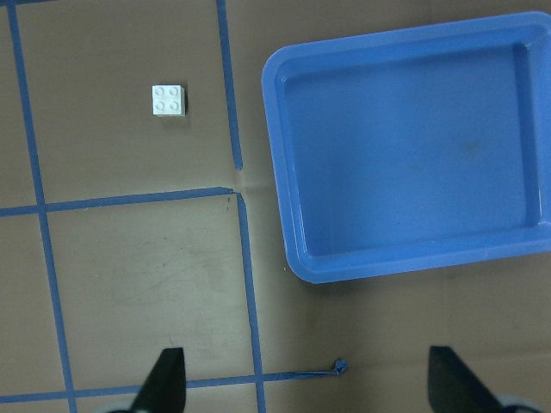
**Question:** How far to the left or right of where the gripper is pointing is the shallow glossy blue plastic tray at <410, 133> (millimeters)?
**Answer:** The left/right displacement of the shallow glossy blue plastic tray at <410, 133> relative to the tool tip is 141 mm right.

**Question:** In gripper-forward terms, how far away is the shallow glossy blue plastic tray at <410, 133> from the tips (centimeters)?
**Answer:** The forward offset of the shallow glossy blue plastic tray at <410, 133> from the gripper's fingertips along the approach axis is 32.5 cm.

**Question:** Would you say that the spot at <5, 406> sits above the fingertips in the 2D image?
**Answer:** No.

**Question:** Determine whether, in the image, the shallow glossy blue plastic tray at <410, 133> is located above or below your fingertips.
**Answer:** In the image, the shallow glossy blue plastic tray at <410, 133> is above the fingertips.

